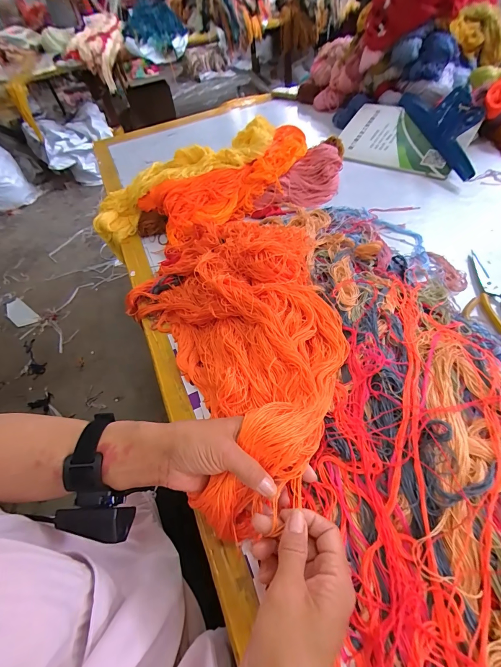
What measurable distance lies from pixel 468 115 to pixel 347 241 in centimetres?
51.8

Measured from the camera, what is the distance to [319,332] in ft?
1.34

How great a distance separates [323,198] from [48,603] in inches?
29.70

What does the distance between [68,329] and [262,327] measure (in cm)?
145.2

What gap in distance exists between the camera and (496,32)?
2.687 ft

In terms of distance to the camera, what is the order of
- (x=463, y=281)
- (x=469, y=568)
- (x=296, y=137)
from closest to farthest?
(x=469, y=568) → (x=463, y=281) → (x=296, y=137)

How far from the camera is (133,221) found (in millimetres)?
682

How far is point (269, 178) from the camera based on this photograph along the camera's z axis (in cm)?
65.5

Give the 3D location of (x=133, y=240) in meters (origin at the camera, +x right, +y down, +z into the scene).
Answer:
(-0.264, -0.209, 0.668)

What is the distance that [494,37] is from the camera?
2.704 feet

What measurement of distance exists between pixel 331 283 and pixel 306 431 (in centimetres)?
25.7

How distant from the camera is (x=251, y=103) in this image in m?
1.19

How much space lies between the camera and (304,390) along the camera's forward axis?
1.145 ft

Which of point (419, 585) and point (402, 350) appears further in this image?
point (402, 350)

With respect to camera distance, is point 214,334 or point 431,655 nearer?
point 431,655

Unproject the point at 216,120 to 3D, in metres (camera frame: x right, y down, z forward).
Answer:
(-0.133, -0.841, 1.171)

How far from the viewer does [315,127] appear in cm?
105.2

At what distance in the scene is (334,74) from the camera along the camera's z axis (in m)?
1.02

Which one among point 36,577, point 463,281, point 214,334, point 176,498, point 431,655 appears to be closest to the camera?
point 36,577

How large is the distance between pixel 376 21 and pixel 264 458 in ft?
3.78

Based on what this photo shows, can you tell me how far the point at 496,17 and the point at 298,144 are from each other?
27.45 inches

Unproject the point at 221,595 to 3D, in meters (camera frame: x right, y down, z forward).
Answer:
(-0.028, 0.252, 0.285)

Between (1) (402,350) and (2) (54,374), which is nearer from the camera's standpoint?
(1) (402,350)
